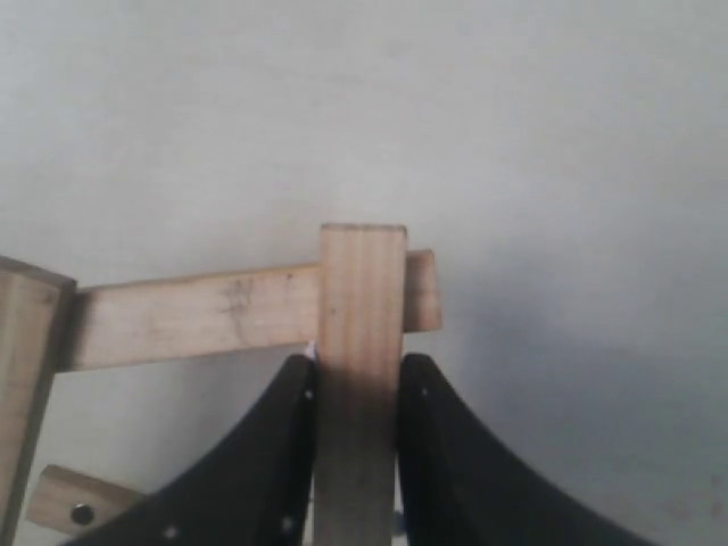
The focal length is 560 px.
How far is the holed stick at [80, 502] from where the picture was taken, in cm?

19.1 cm

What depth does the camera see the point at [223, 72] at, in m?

0.180 m

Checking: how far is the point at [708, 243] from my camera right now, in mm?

199 mm

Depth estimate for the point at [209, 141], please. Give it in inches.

7.2 in

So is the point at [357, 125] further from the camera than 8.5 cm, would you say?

yes

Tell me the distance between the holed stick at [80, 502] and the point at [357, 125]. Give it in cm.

15.7 cm

